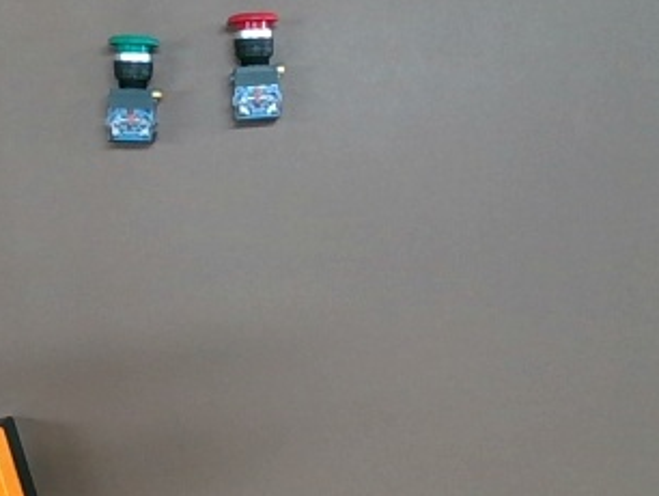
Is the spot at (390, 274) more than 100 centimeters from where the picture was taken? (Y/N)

N

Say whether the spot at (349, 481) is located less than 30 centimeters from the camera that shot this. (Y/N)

N

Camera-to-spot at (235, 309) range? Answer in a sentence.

The image puts the spot at (235, 309) at a depth of 65.8 centimeters.

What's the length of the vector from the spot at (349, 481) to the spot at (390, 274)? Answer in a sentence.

distance from the spot at (349, 481) to the spot at (390, 274) is roughly 17.2 centimeters

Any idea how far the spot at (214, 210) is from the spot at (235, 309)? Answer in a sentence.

The real-world distance between the spot at (214, 210) and the spot at (235, 309) is approximately 8.0 centimeters.

